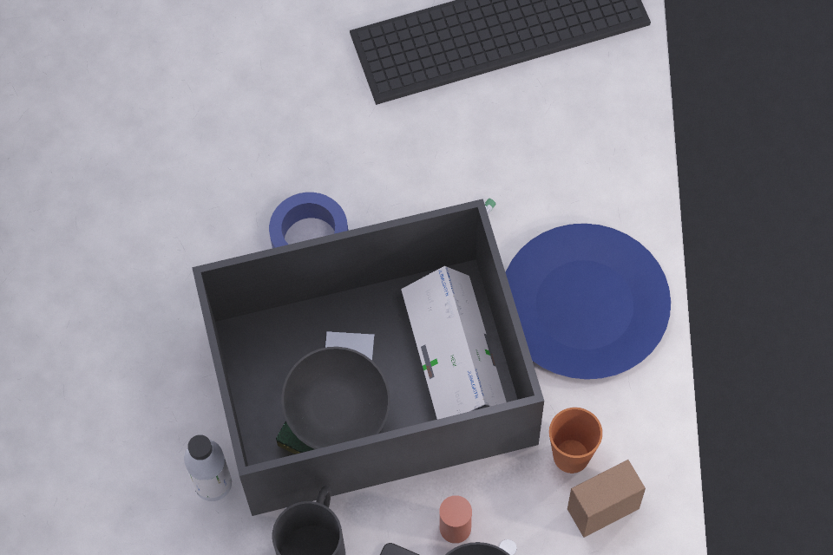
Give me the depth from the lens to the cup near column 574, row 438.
8.4 feet

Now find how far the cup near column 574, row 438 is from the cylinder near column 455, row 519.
0.7 feet

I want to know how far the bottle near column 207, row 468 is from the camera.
8.0 feet

